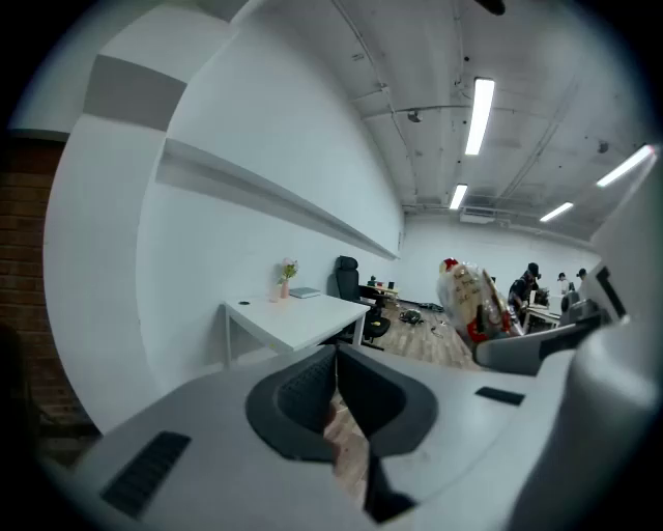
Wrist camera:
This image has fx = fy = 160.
what depth is the point at x=291, y=278 at
Tell me briefly. Answer: Roughly 1.29 m.
From this vantage point, how far off is the point at x=406, y=248? Tell me briefly. Answer: 4.84 m.
How far back from the lens is the point at x=223, y=260? Tell me briefly. Answer: Estimated at 0.81 m.
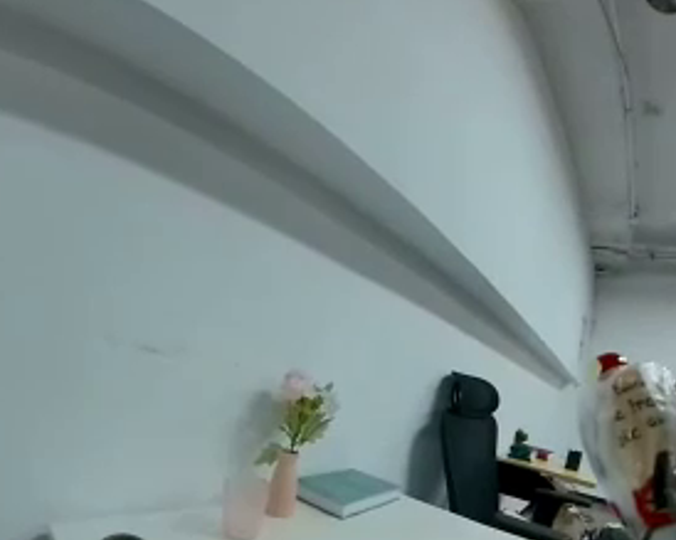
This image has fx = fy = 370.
what depth is the point at x=408, y=336 at
Tell me briefly. Answer: Roughly 1.19 m.
From this vantage point, how far off is the point at x=20, y=324? Tell me briefly. Answer: 0.45 m.
How far back from the lens is the point at x=435, y=373? Tell me briefly. Answer: Estimated at 1.33 m.
